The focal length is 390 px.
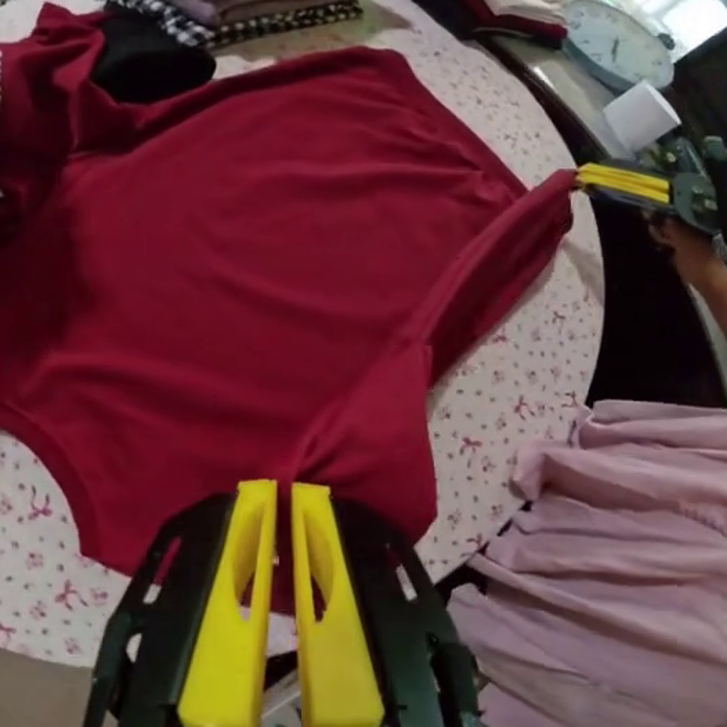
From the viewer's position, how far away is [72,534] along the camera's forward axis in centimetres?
22.1

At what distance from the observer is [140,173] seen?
1.051 feet

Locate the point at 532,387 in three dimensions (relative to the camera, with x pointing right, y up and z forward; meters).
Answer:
(0.179, -0.017, 0.404)

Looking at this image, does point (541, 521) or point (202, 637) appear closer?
point (202, 637)

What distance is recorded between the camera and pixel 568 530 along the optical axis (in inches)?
12.41

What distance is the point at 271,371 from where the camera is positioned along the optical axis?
0.31 m

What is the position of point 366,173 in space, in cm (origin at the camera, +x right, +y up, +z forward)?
(1.0, 19.6, 39.3)

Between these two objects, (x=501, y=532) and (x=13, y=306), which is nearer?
(x=13, y=306)

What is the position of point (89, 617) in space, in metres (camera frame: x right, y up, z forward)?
(-0.214, -0.187, 0.205)

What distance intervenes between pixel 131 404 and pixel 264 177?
24.5cm

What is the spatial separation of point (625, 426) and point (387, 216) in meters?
0.31

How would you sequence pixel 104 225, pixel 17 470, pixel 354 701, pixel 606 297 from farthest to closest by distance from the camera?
pixel 606 297, pixel 104 225, pixel 17 470, pixel 354 701

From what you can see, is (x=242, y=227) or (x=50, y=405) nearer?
(x=50, y=405)

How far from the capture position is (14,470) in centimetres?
21.8

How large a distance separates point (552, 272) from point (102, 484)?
1.710ft

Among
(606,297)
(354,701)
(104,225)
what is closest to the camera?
(354,701)

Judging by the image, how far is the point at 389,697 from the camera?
5.1cm

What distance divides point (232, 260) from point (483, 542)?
13.42 inches

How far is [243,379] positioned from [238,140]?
10.01 inches

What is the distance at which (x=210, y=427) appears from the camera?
28.0 cm

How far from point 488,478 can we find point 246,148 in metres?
0.40

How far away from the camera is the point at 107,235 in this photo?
294mm

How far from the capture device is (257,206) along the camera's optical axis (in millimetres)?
348
